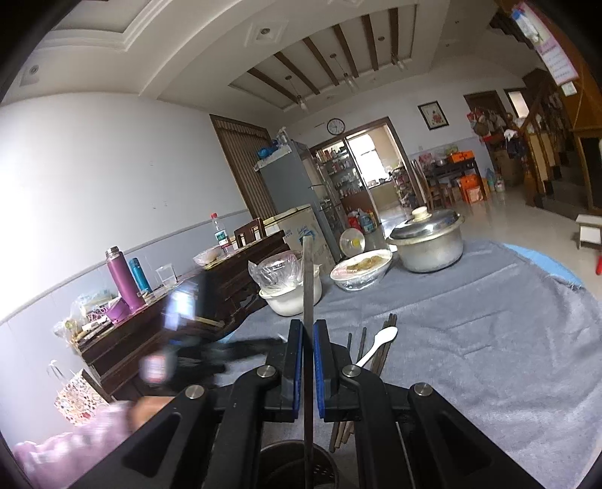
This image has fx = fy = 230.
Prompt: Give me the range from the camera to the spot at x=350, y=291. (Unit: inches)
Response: 23.9 in, roughly.

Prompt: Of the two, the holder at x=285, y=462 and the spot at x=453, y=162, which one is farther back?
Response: The spot at x=453, y=162 sits farther back.

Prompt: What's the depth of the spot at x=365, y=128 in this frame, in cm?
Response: 395.9 cm or so.

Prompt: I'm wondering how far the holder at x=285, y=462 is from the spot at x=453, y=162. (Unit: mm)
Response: About 4248 mm apart.

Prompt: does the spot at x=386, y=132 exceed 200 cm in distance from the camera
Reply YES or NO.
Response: YES

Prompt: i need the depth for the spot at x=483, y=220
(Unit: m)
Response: Estimated at 2.167 m.

